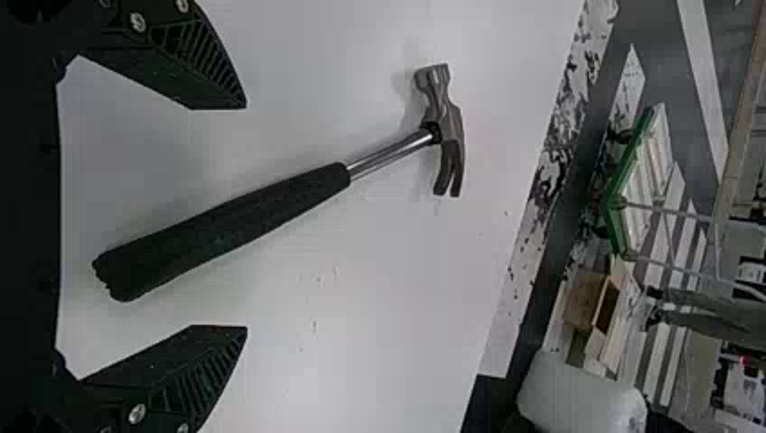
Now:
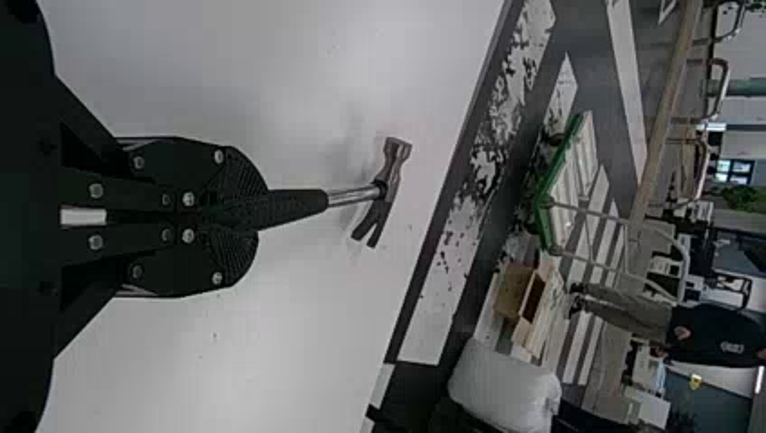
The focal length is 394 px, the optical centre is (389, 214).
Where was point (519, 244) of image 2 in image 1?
[587, 250]
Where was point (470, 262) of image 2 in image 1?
[536, 269]
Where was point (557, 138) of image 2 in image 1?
[625, 134]
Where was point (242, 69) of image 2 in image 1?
[340, 31]
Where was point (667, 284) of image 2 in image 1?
[763, 290]
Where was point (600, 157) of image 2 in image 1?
[675, 154]
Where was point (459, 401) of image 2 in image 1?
[530, 418]
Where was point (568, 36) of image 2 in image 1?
[633, 25]
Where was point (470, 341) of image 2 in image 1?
[539, 354]
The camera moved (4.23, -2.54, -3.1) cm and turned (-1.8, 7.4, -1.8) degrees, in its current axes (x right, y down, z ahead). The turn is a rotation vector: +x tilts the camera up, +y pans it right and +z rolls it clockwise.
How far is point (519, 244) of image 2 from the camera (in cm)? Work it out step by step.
In image 1: (587, 250)
Lens distortion: small
Without the rotation = (587, 250) rotated by (1.8, -7.4, 1.8) degrees = (525, 241)
Shift in x = 525 - 519 = 6 px, too small to triangulate
Depth by eye ≈ 271.5 cm
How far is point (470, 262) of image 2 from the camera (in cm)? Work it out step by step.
In image 1: (536, 269)
Lens distortion: small
Without the rotation = (536, 269) rotated by (1.8, -7.4, 1.8) degrees = (478, 258)
Shift in x = 478 - 470 = 8 px, too small to triangulate
Depth by eye ≈ 220.3 cm
